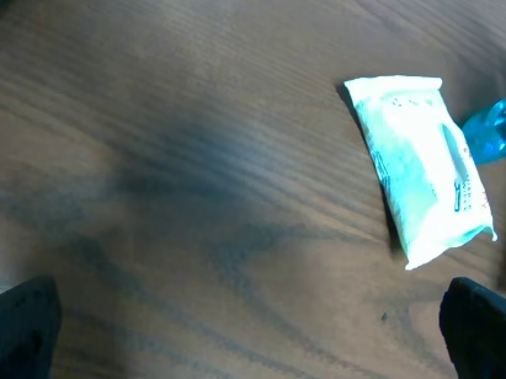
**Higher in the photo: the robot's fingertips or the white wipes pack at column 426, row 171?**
The white wipes pack at column 426, row 171 is higher in the photo.

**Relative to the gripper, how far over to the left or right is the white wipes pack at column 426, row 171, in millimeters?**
Best guess: 105 millimeters right.

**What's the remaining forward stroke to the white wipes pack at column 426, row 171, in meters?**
About 0.135 meters along the axis.

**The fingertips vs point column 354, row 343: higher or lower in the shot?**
In the shot, the fingertips appear higher than point column 354, row 343.

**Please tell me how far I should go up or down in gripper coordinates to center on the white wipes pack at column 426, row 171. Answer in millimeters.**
Go 37 millimeters down.

